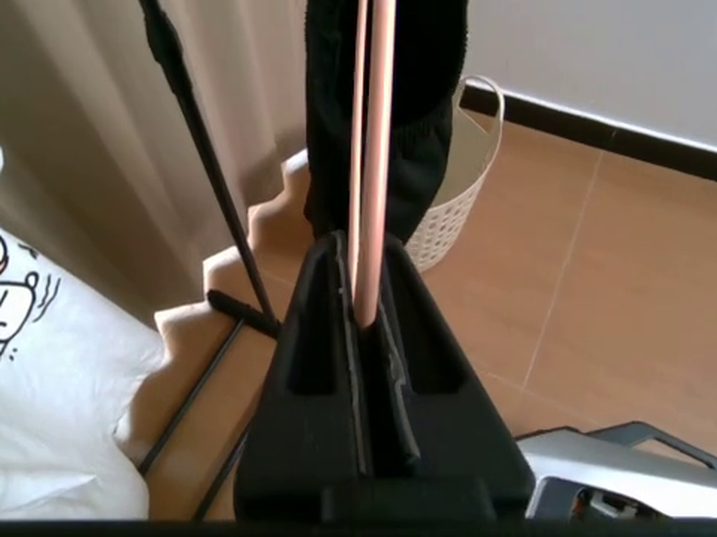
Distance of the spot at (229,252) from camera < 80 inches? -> yes
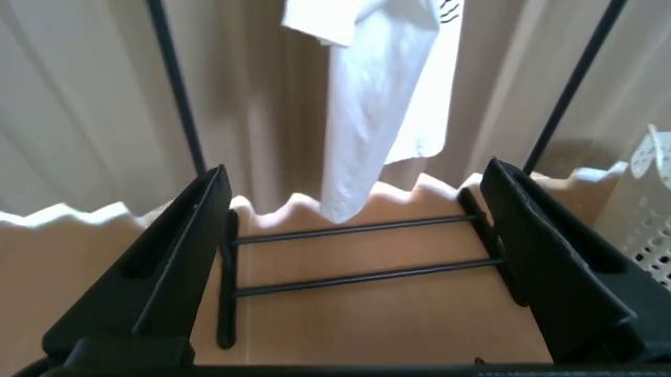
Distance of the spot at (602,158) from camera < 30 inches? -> no
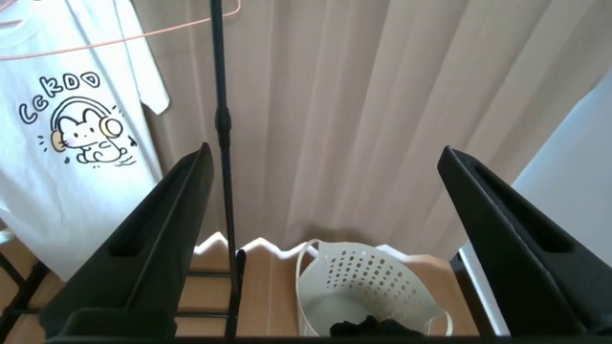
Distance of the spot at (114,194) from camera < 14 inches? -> no
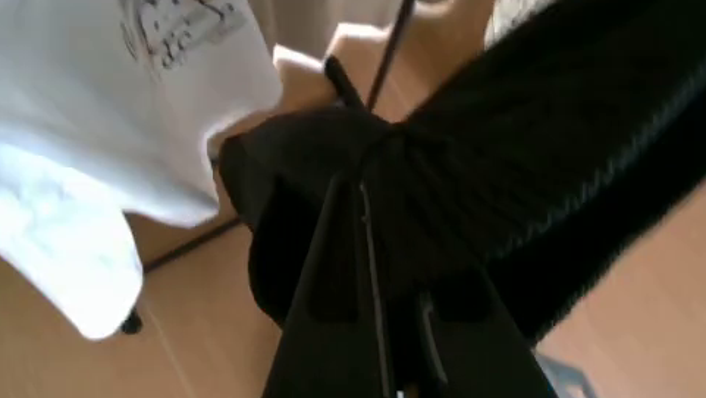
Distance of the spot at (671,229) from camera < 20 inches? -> no
